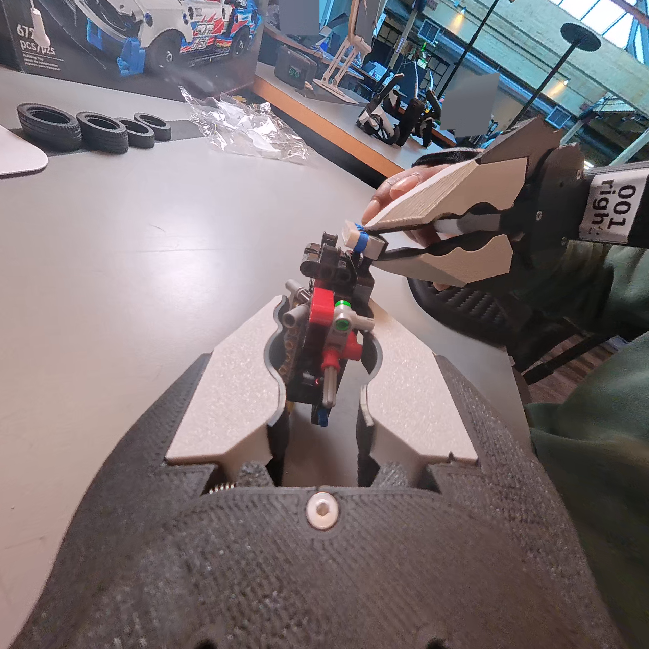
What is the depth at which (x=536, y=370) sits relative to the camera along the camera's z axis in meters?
0.760

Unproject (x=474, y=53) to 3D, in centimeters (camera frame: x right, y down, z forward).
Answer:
(258.3, -466.2, 469.2)

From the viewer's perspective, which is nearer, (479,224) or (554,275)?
(479,224)

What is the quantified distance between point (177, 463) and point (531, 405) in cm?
40.7

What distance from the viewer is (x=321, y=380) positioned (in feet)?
0.396

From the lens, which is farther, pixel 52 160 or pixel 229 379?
pixel 52 160

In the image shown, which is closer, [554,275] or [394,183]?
[394,183]

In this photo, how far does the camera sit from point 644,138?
4661 millimetres

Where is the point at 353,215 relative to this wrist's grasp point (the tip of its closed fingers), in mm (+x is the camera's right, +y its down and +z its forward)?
(51, -180, 332)

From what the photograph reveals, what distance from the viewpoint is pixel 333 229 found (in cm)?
41.3

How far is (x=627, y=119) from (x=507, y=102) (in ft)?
7.410

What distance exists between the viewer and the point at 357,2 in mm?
810

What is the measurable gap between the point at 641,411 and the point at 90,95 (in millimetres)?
702

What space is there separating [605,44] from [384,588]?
24.827 feet

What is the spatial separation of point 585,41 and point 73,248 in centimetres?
447.7

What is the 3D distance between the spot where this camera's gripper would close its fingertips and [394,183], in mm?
83

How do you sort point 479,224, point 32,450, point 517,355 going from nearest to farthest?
point 32,450, point 479,224, point 517,355

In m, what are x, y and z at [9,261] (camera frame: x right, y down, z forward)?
(-0.209, -0.042, 0.181)

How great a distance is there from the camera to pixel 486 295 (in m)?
0.450

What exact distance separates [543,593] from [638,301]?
0.406m

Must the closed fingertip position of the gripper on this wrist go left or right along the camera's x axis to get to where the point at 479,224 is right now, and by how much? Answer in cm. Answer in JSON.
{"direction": "right", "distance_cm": 10.5}

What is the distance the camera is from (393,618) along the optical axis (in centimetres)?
3.9

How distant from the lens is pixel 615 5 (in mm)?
3989

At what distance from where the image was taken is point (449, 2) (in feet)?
15.051

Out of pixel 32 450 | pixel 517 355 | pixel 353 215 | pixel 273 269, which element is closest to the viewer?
pixel 32 450

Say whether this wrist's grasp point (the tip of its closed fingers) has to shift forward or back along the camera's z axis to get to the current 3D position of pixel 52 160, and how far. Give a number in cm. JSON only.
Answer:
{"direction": "forward", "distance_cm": 10.6}

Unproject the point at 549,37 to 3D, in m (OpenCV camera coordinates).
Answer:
(3.492, -4.459, 4.233)
